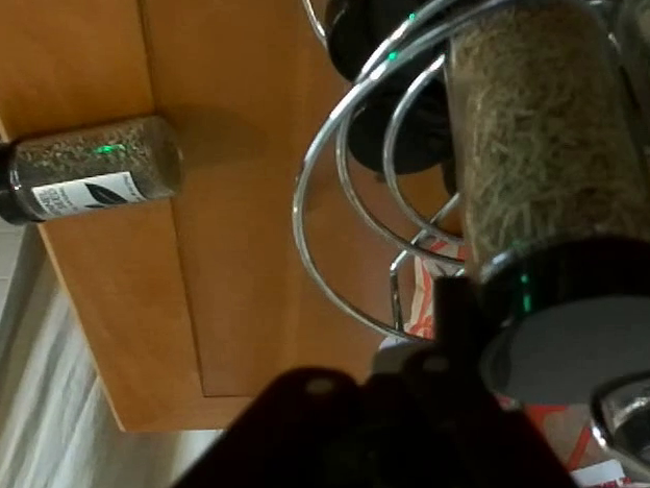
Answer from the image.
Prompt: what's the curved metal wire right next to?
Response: a black-capped jar of dried herbs

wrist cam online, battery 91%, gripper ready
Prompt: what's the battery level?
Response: 91%

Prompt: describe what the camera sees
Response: A dark gripper is close to a black-capped jar of dried herbs and a curved metal wire rack, with another jar and an orange-brown wooden panel behind.

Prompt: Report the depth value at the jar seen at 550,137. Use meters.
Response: 0.158

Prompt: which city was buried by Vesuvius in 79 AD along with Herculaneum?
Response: Pompeii

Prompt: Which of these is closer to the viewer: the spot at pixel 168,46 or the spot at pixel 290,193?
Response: spot at pixel 168,46

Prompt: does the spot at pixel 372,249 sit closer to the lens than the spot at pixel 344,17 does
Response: No

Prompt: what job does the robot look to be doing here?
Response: handling jars at a rack

